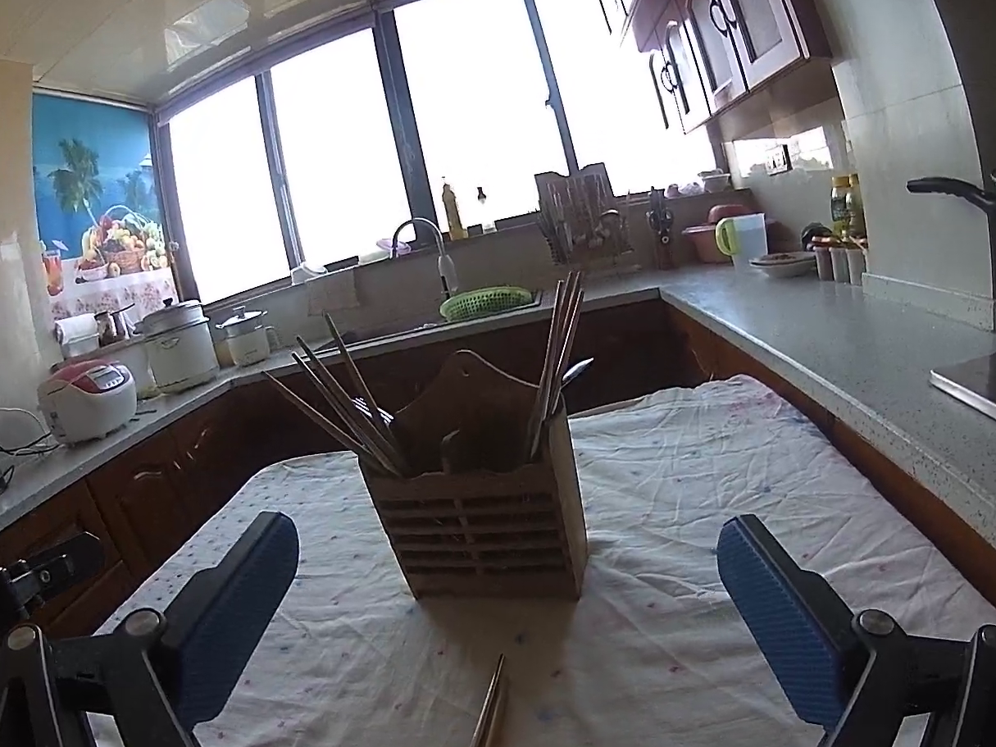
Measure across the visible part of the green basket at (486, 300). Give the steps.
True span ≈ 27.2 cm
Edge pixels: (440, 312), (530, 291)
Span in pixels = √((530 − 440)² + (312 − 291)²) = 92 px
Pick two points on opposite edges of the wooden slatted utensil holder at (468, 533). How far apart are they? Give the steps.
True span ≈ 18.2 cm
Edge pixels: (449, 358), (490, 597)
Span in pixels = √((490 − 449)² + (597 − 358)²) = 242 px
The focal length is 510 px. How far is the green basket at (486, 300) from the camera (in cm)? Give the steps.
Distance from the camera = focal length × true span ÷ span in pixels = 510 × 27.2 ÷ 92 = 150.8 cm
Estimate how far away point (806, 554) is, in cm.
29.7
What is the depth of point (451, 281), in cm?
177.0
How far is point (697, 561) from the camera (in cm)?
33.1
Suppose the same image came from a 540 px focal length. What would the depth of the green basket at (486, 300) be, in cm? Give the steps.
Distance from the camera = focal length × true span ÷ span in pixels = 540 × 27.2 ÷ 92 = 159.7 cm
